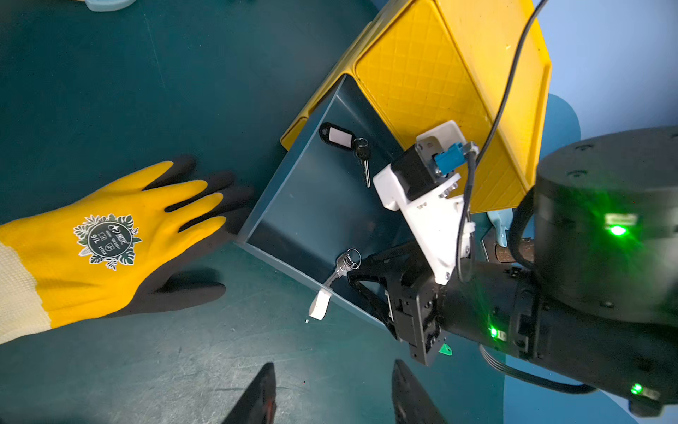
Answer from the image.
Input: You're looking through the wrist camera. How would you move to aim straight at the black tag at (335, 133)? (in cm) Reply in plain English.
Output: In its own frame, the gripper should go toward the black tag at (335, 133) by 0.1cm to the right and 5.7cm up.
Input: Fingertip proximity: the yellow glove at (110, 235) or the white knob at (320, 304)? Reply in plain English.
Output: Weighing the yellow glove at (110, 235) against the white knob at (320, 304), the one closer to the hand is the white knob.
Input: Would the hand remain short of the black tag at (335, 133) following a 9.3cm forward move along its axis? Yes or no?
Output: Yes
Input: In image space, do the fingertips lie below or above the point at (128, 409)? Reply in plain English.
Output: The fingertips appear above the point at (128, 409) in the 2D image.
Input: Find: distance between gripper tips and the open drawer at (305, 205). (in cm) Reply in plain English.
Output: The gap between the jaw tips and the open drawer at (305, 205) is about 15.6cm.
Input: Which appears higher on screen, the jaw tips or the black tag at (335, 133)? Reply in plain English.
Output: In the shot, the black tag at (335, 133) appears higher than the jaw tips.
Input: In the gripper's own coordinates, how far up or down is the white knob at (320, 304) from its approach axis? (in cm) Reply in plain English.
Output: The gripper's vertical error to the white knob at (320, 304), expressed in its own frame, is 8.7cm down.
